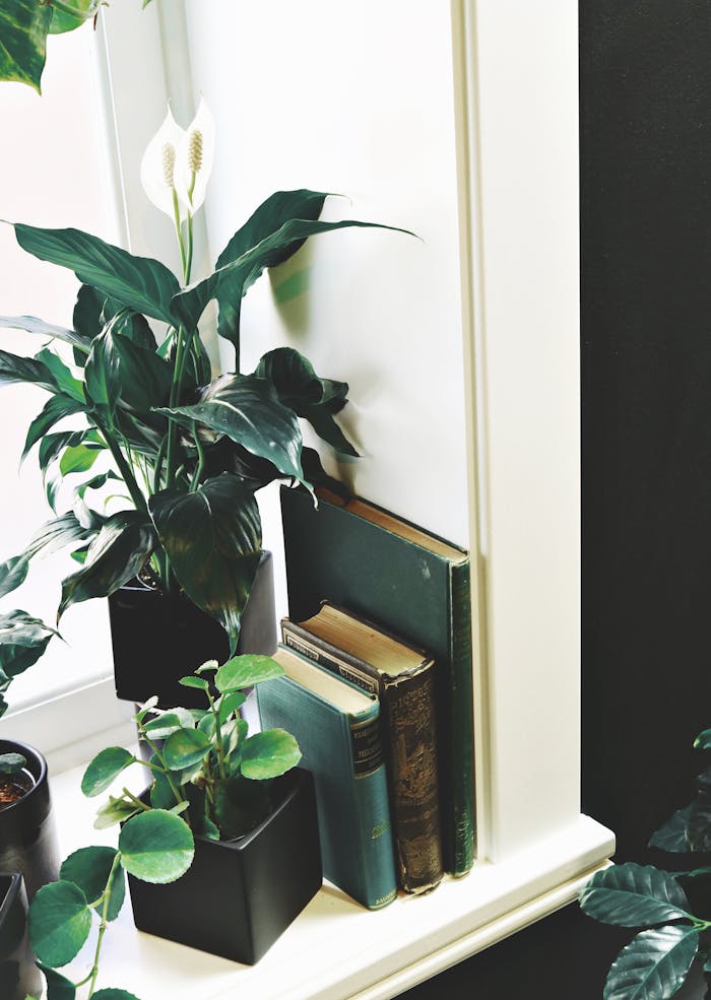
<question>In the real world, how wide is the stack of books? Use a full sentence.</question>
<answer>The stack of books has a width of 15.2 cm.</answer>
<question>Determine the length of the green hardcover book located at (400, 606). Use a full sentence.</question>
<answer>The maximum extent of the green hardcover book located at (400, 606) is roughly 29.2 cm.</answer>
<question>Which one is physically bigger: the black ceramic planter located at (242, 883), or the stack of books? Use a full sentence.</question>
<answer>Regardless of how they appear in the image, the bigger of the black ceramic planter located at (242, 883) and the stack of books is the stack of books.</answer>
